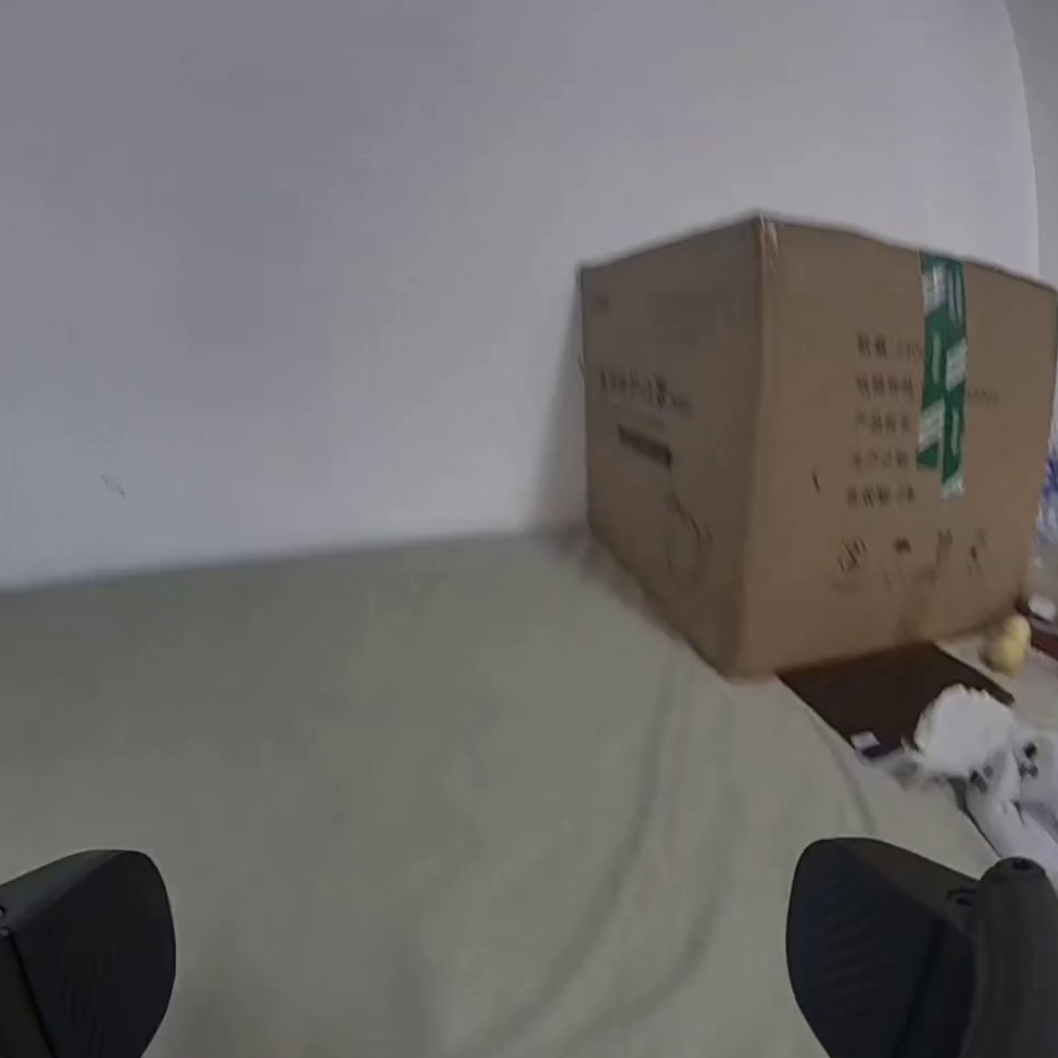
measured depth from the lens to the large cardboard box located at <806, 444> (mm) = 565
